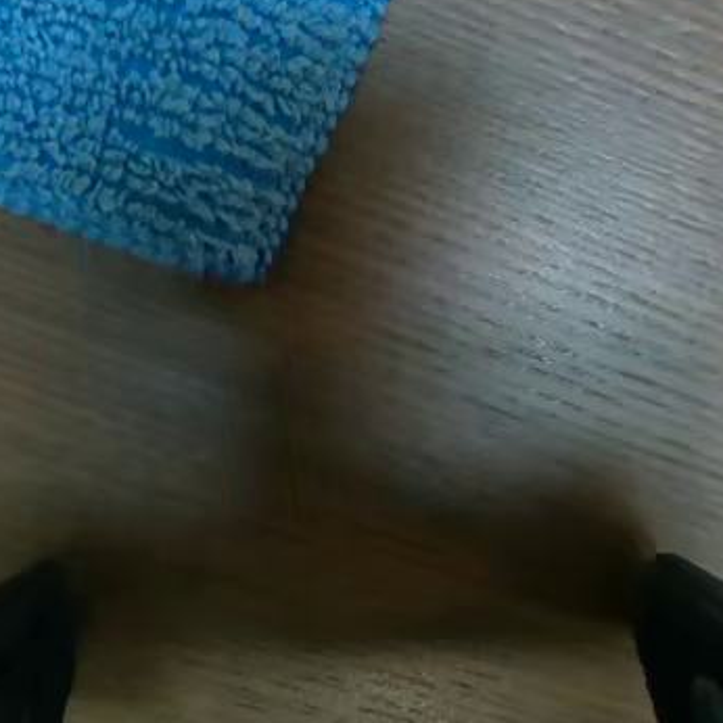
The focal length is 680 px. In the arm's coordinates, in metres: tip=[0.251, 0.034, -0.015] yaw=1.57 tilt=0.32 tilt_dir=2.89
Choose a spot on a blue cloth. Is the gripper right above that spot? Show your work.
Blue cloth: pixel (111, 97)
Going straight down, the gripper lands at: (342, 600)
Error right in the image ≈ -0.028 m
Error up in the image ≈ 0.067 m
Image right, in the arm's axes = (cos(yaw), sin(yaw)) = (cos(1.57), sin(1.57)) = (0.001, 1.000)
Image up, in the arm's axes = (-sin(yaw), cos(yaw)) = (-1.000, 0.001)
Move = error right × image right + error up × image up = -0.028 × (0.001, 1.000) + 0.067 × (-1.000, 0.001) = (-0.067, -0.028) m
New position = tip + move = (0.251, 0.034) + (-0.067, -0.028) = (0.184, 0.006) m
Distance to move = √((-0.067)² + (-0.028)²) = 0.073 m
Lined up (within 0.02 m)? 0.073 ≥ 0.02, so no
